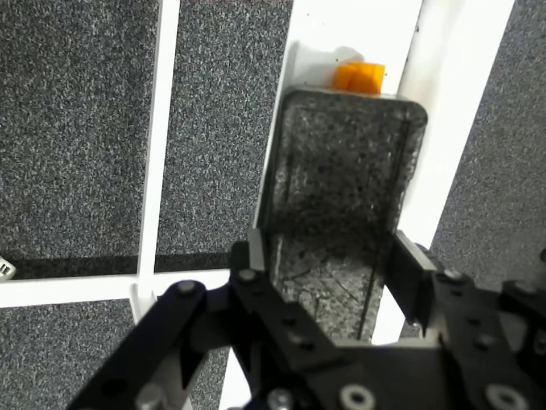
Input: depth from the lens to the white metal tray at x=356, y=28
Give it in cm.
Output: 16.4 centimeters
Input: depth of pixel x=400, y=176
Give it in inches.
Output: 6.0 inches
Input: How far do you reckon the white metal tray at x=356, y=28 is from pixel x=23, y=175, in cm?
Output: 86.4 centimeters
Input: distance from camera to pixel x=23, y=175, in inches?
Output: 31.9 inches
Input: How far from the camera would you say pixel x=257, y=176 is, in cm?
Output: 106.9 centimeters
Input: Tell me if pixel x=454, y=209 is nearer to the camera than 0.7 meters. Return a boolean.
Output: false
